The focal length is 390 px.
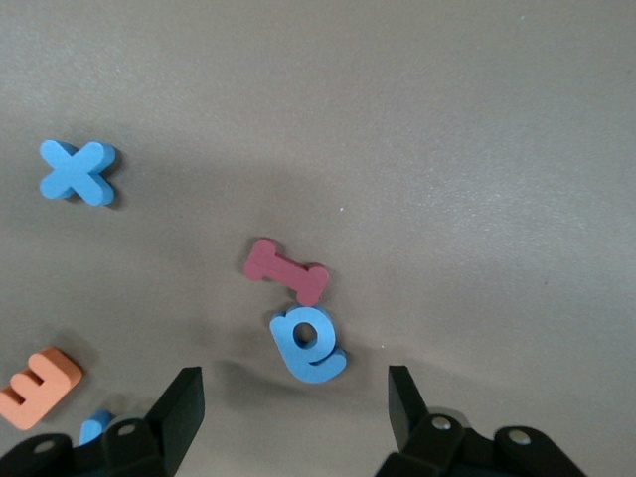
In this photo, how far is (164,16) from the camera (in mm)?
147

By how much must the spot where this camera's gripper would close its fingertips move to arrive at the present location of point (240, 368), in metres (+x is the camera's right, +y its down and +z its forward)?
(-0.023, -0.005, 0.001)

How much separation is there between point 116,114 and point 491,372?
7.47 inches

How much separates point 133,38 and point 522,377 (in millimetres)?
214

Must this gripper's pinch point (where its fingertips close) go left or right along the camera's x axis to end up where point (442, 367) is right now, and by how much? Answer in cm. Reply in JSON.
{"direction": "right", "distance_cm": 6.4}

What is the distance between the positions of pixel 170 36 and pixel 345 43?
68mm

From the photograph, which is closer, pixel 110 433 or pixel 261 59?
pixel 110 433

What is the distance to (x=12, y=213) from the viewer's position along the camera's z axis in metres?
0.15

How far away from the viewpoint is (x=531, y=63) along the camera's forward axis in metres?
0.15

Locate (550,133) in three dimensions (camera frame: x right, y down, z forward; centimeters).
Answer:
(9.4, -4.3, 15.6)

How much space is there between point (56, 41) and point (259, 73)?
0.261ft

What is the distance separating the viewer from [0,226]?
156 millimetres

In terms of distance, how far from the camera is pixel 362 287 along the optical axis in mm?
162

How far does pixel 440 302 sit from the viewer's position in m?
0.16

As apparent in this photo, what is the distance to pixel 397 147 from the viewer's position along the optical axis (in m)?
0.15

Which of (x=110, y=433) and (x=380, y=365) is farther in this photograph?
(x=380, y=365)

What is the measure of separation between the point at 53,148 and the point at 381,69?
0.13 metres

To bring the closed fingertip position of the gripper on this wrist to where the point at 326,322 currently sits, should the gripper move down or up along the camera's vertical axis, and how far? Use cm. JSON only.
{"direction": "up", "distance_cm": 2.7}

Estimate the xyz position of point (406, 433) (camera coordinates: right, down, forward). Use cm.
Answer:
(2.7, 6.0, 11.9)

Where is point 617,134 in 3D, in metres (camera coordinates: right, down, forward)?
(0.122, -0.043, 0.156)

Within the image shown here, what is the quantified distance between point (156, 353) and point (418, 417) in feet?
0.36

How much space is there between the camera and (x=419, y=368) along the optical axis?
16.6cm

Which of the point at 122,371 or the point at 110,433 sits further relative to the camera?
the point at 122,371

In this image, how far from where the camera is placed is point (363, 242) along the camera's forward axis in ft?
0.52

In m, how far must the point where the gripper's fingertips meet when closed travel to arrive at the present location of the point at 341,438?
0.04
